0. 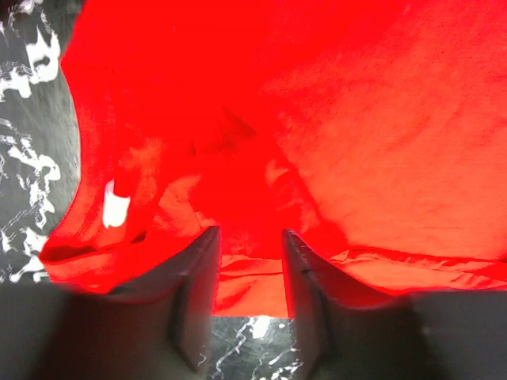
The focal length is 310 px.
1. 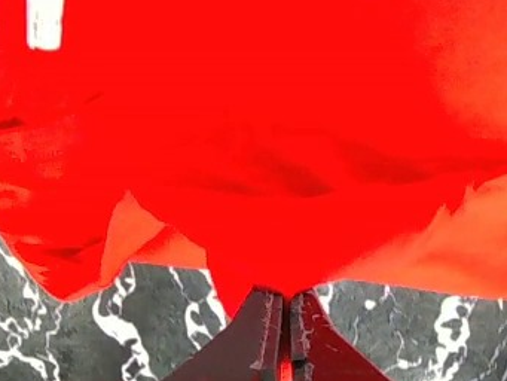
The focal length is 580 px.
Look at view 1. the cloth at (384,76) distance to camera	306 mm
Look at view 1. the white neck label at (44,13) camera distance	263 mm
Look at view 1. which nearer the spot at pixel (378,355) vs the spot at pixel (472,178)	the spot at pixel (378,355)
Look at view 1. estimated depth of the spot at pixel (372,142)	318 mm
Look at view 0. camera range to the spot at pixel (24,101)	184 mm
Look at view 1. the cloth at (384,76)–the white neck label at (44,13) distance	167 mm
